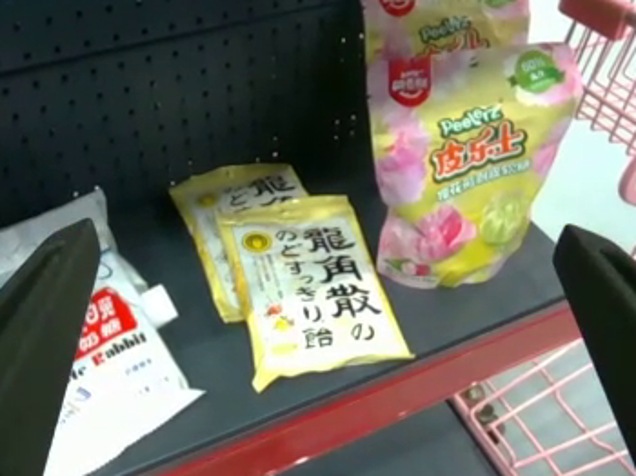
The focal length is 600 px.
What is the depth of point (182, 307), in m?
0.525
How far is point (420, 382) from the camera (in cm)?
50.5
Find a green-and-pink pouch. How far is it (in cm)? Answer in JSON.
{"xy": [460, 133], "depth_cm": 46.1}
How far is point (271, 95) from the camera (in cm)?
60.3
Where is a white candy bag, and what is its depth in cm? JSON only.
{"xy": [115, 342], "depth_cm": 45.5}
